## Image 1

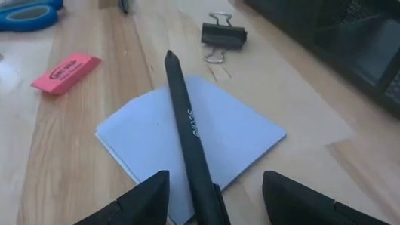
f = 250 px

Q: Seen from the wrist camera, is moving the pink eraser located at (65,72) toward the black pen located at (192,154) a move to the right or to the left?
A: right
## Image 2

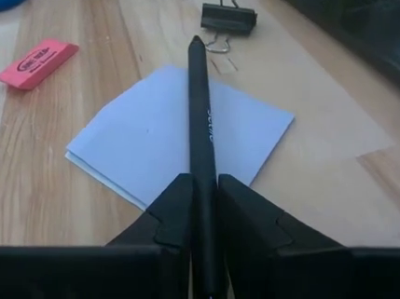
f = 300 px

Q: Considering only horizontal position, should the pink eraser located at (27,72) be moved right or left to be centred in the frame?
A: right
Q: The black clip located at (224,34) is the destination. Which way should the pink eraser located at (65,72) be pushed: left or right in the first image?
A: right
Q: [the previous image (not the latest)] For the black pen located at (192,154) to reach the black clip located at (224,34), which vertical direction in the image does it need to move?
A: up
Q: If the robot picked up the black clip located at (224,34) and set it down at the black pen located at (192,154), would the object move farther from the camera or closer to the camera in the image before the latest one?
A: closer
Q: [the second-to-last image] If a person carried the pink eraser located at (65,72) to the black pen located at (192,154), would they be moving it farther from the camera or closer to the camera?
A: closer
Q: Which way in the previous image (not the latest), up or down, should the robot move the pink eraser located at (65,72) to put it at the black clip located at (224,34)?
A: up
